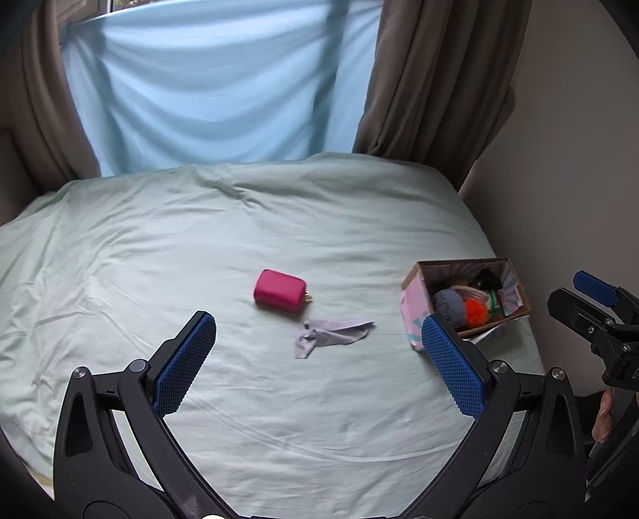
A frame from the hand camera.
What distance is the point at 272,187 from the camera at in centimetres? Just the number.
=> 67.1
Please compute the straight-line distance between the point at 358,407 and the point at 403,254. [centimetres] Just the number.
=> 39.4
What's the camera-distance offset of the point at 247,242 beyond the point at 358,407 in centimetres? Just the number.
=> 20.0
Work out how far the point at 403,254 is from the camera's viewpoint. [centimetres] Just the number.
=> 61.6
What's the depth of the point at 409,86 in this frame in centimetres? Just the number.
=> 57.1
